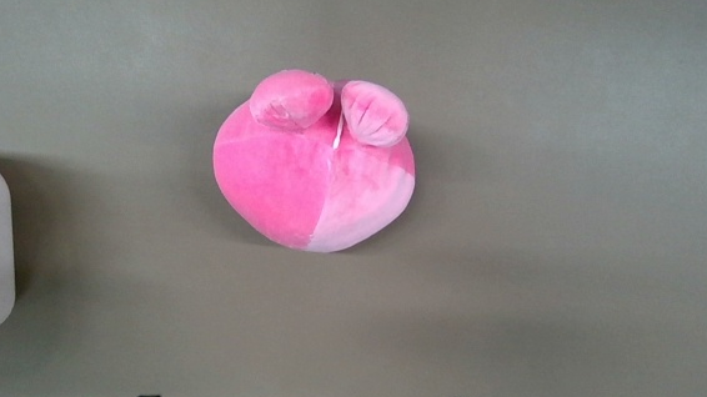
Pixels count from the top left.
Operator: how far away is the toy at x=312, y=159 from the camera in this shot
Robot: It's about 37.3 centimeters away.
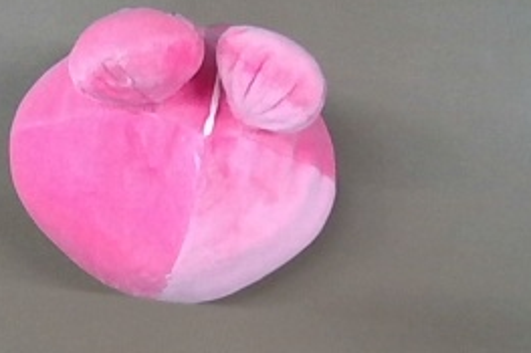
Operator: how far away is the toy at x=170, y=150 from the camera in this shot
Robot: It's about 37.3 centimeters away.
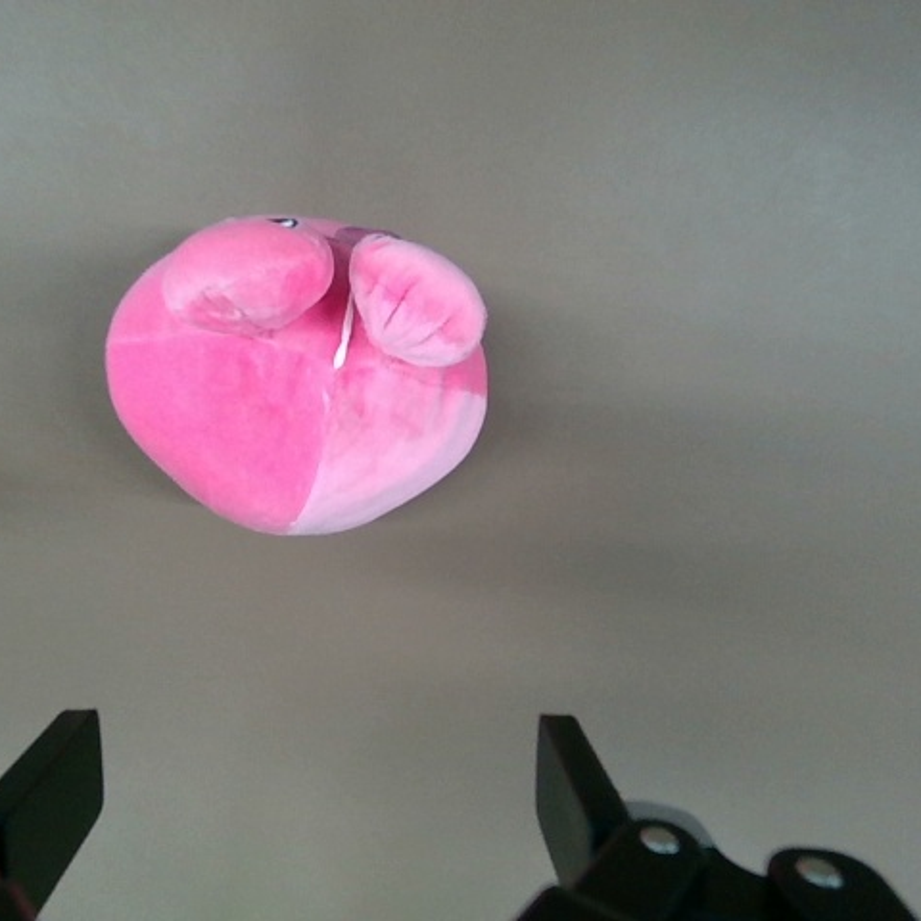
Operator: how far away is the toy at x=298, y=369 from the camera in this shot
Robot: It's about 28.8 centimeters away.
